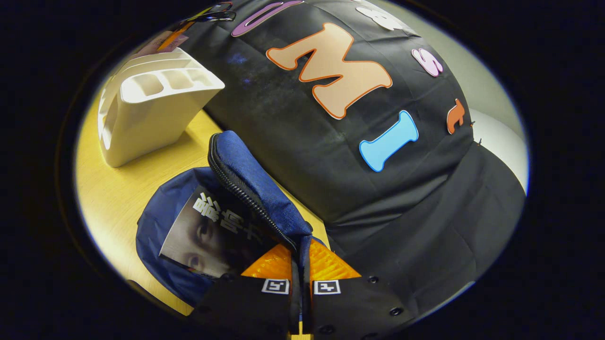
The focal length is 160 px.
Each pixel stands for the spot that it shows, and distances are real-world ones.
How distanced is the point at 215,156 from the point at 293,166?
1.558 feet

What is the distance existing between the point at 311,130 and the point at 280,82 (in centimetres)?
22.3

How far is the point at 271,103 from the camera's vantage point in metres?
0.464

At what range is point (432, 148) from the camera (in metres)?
0.553

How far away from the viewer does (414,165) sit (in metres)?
0.582

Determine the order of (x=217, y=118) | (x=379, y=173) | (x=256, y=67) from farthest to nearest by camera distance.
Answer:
(x=379, y=173), (x=217, y=118), (x=256, y=67)

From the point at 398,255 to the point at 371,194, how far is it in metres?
0.436

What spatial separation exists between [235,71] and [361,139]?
563 mm

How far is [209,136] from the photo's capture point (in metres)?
0.408

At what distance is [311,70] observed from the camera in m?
0.393

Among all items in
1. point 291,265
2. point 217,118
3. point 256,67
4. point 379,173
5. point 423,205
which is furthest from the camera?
point 423,205

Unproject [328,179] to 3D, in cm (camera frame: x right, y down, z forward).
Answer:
(10.2, 2.5, 60.3)

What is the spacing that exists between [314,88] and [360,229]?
0.763 metres

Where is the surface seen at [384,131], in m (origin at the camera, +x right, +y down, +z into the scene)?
(0.316, -0.185, 0.506)

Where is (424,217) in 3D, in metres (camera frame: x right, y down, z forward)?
(0.694, 0.285, 0.632)

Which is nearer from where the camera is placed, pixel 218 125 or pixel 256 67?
pixel 256 67

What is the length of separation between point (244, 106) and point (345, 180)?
0.509 m

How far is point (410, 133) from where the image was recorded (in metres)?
0.510

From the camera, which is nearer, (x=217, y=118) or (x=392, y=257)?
(x=217, y=118)

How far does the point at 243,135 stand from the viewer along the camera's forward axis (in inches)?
20.70

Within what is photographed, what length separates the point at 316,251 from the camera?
107 mm

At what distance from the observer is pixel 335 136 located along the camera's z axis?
0.518 meters

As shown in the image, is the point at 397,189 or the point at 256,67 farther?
the point at 397,189
